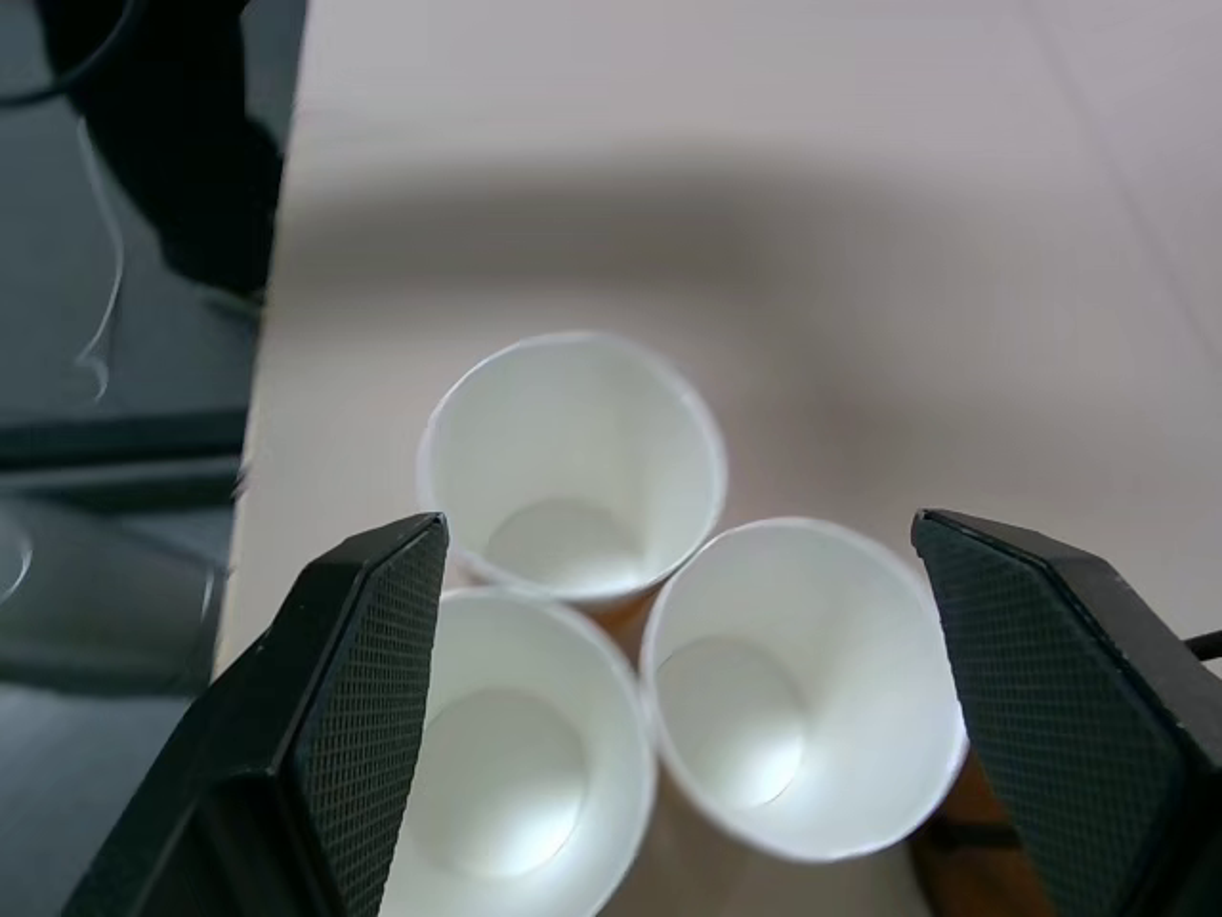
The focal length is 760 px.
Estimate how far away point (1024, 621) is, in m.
0.077
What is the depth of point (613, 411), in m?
0.223
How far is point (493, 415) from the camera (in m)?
0.213
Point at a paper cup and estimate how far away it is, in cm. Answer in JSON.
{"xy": [804, 705], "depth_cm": 23.3}
